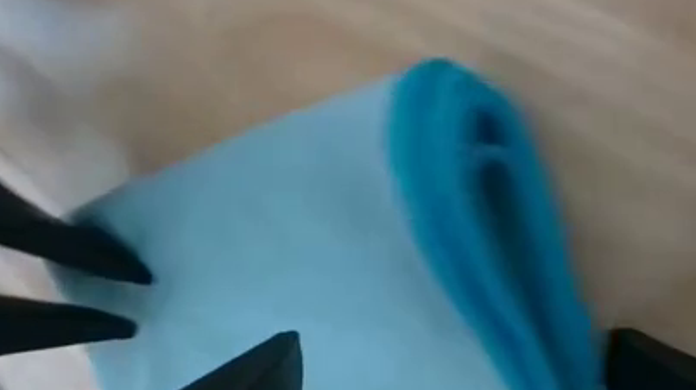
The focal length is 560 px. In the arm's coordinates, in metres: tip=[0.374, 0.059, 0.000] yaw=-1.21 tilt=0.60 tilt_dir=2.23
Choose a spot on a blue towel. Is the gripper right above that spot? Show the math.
Blue towel: at (353, 228)
Spot straight below the gripper: (469, 331)
Offset right in the image ≈ -0.029 m
Offset up in the image ≈ 0.015 m
Image right, in the arm's axes = (cos(yaw), sin(yaw)) = (cos(-1.21), sin(-1.21)) = (0.353, -0.936)
Image up, in the arm's axes = (-sin(yaw), cos(yaw)) = (0.936, 0.353)
Move = offset right × image right + offset up × image up = -0.029 × (0.353, -0.936) + 0.015 × (0.936, 0.353) = (0.004, 0.032) m
Target = tip + move = (0.374, 0.059) + (0.004, 0.032) = (0.378, 0.091) m
Distance to move = √(0.004² + 0.032²) = 0.032 m
Lined up (within 0.02 m)? 0.032 ≥ 0.02, so no
